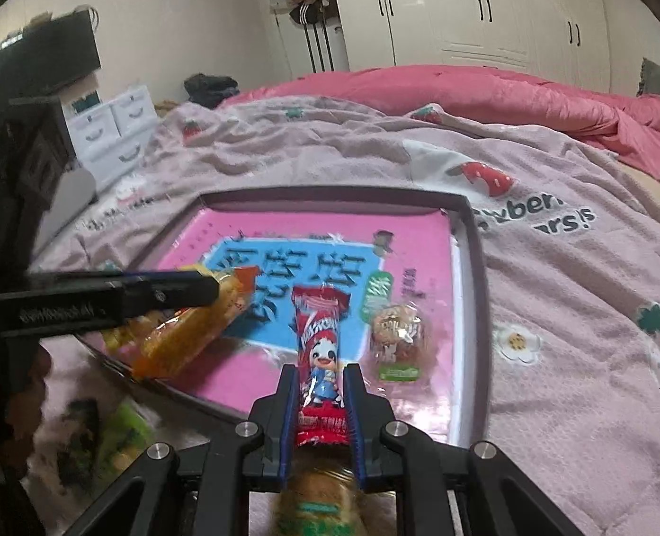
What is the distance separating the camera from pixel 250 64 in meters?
2.345

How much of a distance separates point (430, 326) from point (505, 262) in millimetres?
92

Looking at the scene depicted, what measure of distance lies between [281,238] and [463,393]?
20.6cm

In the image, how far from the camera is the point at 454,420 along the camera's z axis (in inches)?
4.99

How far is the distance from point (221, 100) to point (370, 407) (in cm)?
223.0

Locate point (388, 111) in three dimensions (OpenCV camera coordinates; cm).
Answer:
(12.3, -33.1, 54.3)

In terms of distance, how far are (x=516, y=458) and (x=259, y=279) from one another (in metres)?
0.221

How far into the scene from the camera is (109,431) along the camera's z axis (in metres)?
0.140

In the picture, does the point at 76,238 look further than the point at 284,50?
No

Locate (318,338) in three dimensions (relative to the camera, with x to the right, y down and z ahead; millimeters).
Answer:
(-5, 32, 132)

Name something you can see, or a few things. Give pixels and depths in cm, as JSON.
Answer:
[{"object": "red packet", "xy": [320, 345], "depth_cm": 12.7}]

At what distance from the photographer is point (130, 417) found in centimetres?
15.0

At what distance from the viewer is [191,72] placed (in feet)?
5.660

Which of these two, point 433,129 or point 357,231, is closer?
point 357,231

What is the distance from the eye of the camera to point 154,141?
59.6cm

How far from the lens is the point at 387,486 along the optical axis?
61 mm

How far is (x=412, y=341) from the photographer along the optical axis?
0.143 meters

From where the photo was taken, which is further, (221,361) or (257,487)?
(221,361)
